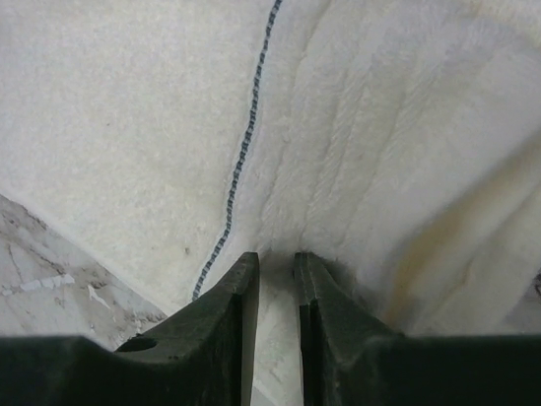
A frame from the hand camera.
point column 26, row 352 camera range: 34mm.
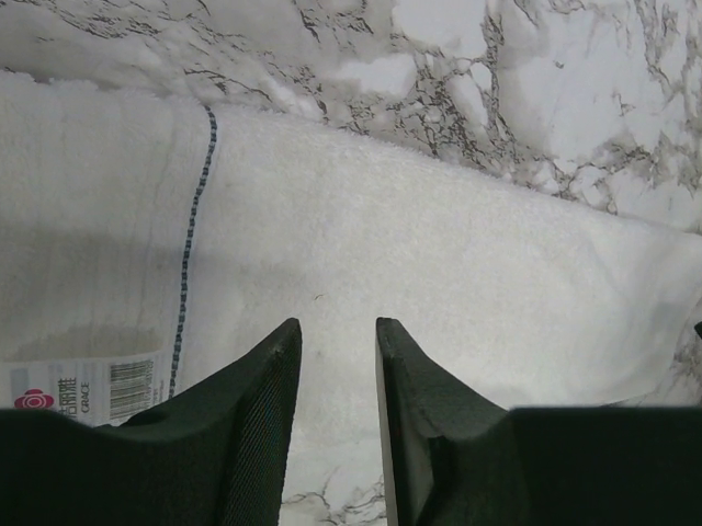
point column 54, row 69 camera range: 134mm.
